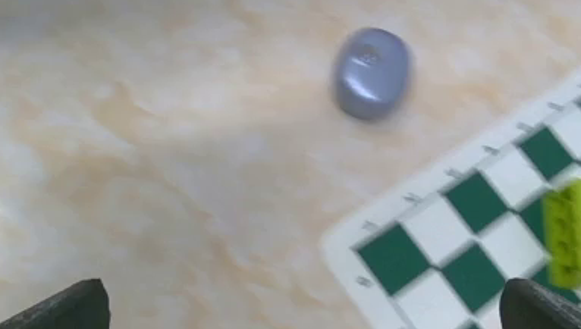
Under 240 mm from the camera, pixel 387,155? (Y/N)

N

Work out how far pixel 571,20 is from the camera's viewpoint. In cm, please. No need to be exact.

52 cm

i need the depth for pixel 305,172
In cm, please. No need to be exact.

40 cm

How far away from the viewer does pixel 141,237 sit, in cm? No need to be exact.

36 cm

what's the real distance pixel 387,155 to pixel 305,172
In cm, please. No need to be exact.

6 cm

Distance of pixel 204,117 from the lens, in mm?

400 mm

